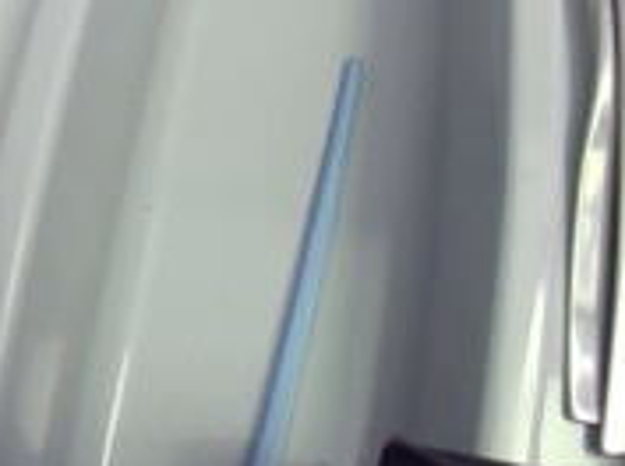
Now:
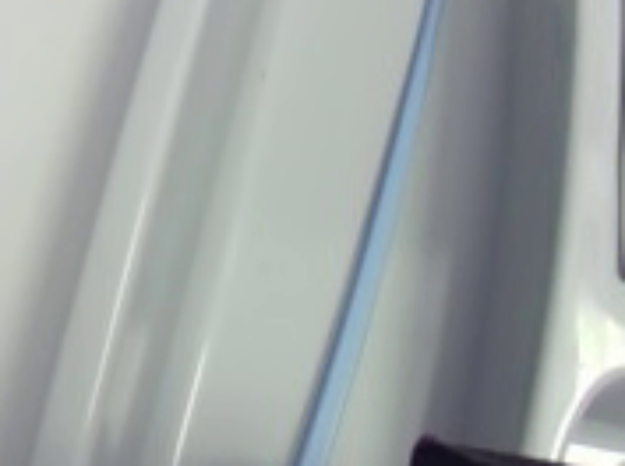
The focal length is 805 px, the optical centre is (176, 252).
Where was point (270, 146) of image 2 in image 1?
[156, 292]
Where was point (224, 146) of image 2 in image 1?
[101, 302]
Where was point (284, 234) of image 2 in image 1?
[175, 398]
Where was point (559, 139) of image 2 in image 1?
[484, 312]
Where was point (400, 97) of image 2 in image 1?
[307, 220]
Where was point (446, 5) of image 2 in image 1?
[362, 97]
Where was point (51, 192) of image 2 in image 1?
out of view
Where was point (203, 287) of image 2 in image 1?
out of view
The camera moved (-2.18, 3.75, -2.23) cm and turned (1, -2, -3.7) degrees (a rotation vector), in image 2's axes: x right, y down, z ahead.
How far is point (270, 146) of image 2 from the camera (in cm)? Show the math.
In image 1: (156, 292)
Lens distortion: small
Corrected for the turn = (156, 292) rotated by (-1, 2, 3.7) degrees = (181, 306)
Disparity in y = 306 - 146 = 160 px
Pixels from centre = 306 - 252 = 54 px
Depth = (focal length * move down - pixels from centre * move ahead) / disparity = (805 * 3.75 - 54 * (-2.23)) / 160 = (3018.75 - (-120.42)) / 160 = 3139.17 / 160 = 19.6 cm
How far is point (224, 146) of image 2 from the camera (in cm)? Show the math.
In image 1: (101, 302)
Lens distortion: small
Corrected for the turn = (101, 302) rotated by (-1, 2, 3.7) degrees = (126, 312)
Disparity in y = 312 - 146 = 166 px
Pixels from centre = 312 - 252 = 60 px
Depth = (focal length * move down - pixels from centre * move ahead) / disparity = (805 * 3.75 - 60 * (-2.23)) / 166 = (3018.75 - (-133.8)) / 166 = 3152.55 / 166 = 19.0 cm
